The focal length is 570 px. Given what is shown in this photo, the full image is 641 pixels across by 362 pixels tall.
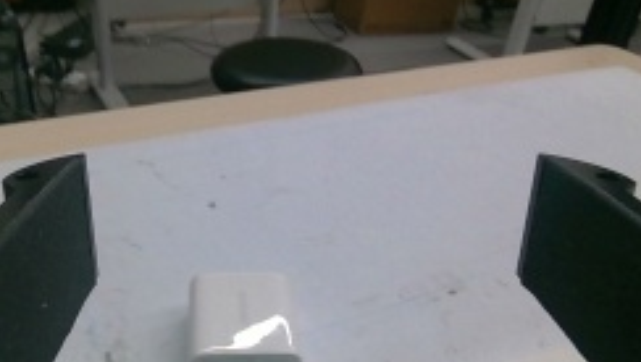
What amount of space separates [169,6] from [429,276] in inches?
67.80

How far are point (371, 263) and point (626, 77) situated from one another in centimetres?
44.7

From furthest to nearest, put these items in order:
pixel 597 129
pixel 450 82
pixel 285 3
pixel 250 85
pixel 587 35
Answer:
pixel 285 3, pixel 587 35, pixel 250 85, pixel 450 82, pixel 597 129

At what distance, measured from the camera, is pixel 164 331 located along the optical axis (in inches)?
10.47

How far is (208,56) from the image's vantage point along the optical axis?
2.238 m

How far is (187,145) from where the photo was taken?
408mm

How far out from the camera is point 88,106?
1730 mm

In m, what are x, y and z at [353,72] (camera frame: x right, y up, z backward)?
(0.062, 0.217, -1.152)

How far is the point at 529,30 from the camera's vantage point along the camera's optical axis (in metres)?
2.289

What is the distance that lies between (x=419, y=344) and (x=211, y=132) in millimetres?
228

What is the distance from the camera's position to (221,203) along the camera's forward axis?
35.6 centimetres

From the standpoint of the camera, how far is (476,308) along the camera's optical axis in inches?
12.24

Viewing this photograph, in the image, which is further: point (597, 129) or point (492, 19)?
point (492, 19)

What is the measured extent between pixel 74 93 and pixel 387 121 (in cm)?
159.9

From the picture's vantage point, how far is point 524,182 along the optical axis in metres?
0.426

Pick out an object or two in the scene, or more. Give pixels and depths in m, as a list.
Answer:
- white charger [245,331]: 0.238 m

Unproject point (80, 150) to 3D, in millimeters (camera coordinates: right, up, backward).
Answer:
(-176, 22, -400)

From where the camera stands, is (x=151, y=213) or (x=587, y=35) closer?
(x=151, y=213)
